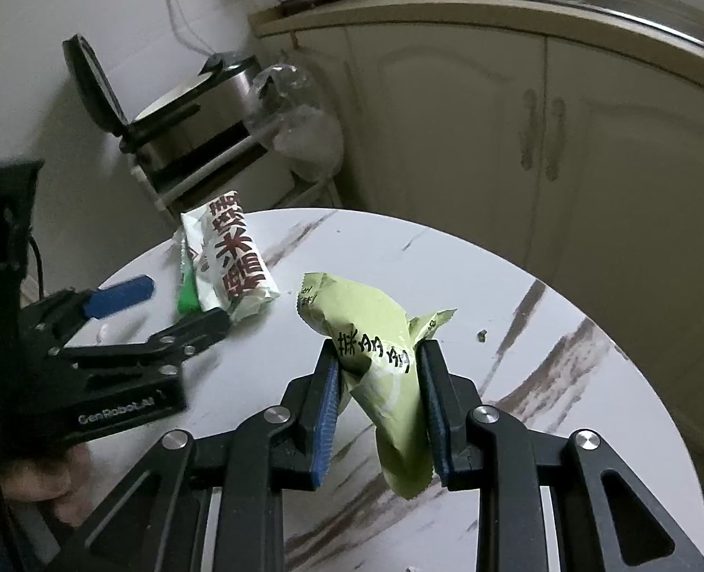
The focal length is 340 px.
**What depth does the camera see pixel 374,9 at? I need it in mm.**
The depth is 444 mm.

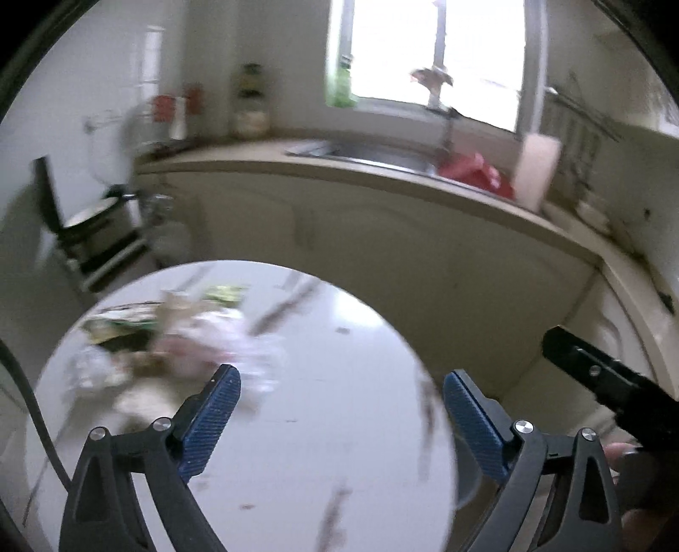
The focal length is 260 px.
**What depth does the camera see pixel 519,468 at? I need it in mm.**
The depth is 51 mm.

